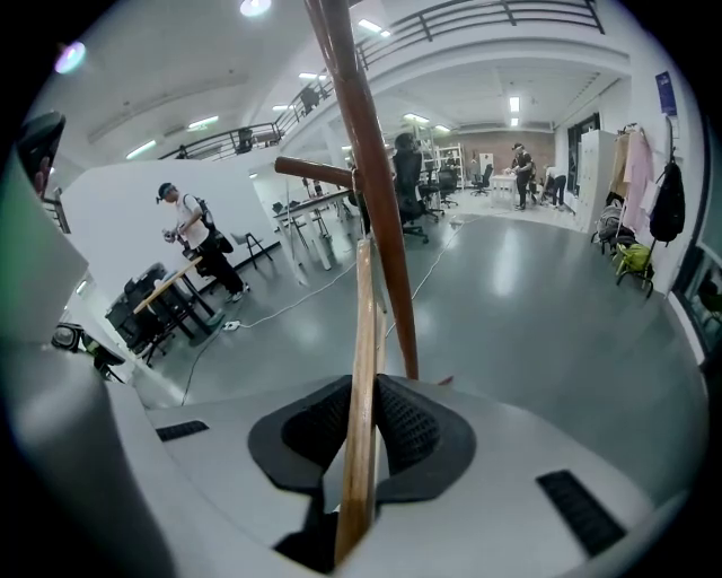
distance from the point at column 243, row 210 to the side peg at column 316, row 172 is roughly 4.38 m
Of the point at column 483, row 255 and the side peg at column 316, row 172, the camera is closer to the side peg at column 316, row 172.
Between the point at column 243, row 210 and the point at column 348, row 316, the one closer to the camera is the point at column 348, row 316.
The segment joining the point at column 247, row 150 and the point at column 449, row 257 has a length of 6.57 m.
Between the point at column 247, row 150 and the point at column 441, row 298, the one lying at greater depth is the point at column 247, row 150.
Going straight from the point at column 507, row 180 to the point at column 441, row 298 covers 4.83 m.
